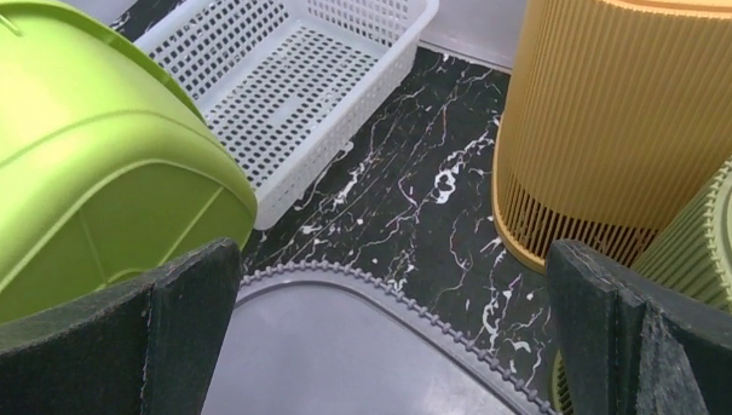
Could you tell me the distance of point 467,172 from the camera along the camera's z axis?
56.6 centimetres

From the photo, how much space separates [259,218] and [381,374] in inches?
13.77

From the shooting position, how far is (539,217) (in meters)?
0.432

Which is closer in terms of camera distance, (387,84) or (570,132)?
(570,132)

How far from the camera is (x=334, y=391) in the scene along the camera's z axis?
0.608 ft

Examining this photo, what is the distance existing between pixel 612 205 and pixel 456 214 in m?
0.187

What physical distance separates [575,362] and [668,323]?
0.154 feet

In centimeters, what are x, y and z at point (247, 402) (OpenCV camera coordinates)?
(-4.1, 6.8, 18.9)

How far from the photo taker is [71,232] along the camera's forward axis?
21.5cm

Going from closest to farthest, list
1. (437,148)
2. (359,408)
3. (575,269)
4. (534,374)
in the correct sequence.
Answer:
(575,269)
(359,408)
(534,374)
(437,148)

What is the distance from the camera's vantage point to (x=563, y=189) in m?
0.384

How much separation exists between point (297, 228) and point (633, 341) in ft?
1.616

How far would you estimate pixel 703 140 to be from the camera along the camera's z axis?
1.000ft

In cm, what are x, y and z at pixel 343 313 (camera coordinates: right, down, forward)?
(-0.8, 3.9, 19.9)

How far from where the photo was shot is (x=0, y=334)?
8.5cm

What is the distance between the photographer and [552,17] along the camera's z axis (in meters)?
0.294

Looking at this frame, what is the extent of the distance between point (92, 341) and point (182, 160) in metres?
0.178

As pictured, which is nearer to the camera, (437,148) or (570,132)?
(570,132)

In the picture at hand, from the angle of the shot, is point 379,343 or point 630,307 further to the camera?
point 379,343

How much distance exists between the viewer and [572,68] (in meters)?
0.301

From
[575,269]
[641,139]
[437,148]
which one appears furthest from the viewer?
[437,148]

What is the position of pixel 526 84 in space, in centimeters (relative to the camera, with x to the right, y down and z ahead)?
(11.5, -8.8, 36.3)

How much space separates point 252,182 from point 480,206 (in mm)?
256
